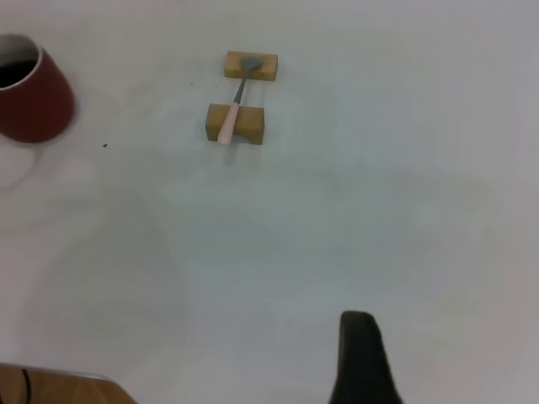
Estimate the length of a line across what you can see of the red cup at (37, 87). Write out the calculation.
True size ≈ 10.0 cm
Edges: (37, 45), (37, 141)
Apparent size = 141 - 45 = 96 px
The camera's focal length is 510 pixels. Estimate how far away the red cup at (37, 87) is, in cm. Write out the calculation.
Depth = focal length * true size / apparent size = 510 * 10.0 / 96 = 53.1 cm
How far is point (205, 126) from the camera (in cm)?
55.4
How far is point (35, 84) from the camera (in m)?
0.506
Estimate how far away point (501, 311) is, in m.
0.479
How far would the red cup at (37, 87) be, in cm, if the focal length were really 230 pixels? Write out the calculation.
Depth = focal length * true size / apparent size = 230 * 10.0 / 96 = 24.0 cm
